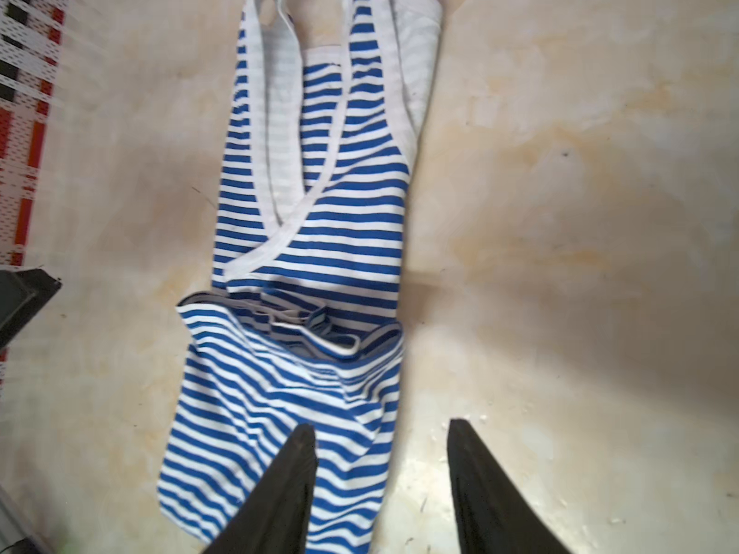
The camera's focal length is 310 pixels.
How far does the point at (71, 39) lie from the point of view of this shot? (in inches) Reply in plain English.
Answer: Relative to the camera, the point at (71, 39) sits at a depth of 17.5 inches.
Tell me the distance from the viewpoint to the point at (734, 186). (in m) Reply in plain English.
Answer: From where the picture was taken, the point at (734, 186) is about 0.119 metres away.
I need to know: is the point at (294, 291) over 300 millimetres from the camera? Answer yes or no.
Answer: no
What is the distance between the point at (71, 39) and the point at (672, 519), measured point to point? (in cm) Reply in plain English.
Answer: Measured in 3D, the distance from the point at (71, 39) to the point at (672, 519) is 74.5 centimetres.
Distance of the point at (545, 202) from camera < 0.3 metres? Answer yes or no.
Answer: yes
